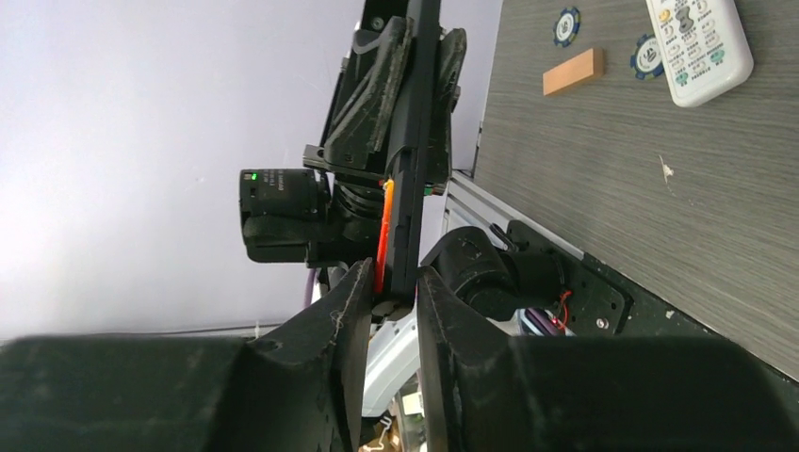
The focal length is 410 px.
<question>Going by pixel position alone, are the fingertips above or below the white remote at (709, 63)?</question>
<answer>below</answer>
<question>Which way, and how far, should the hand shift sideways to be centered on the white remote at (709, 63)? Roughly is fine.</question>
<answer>8 in right</answer>
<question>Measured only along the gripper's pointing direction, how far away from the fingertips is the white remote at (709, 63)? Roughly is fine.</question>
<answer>7 in</answer>
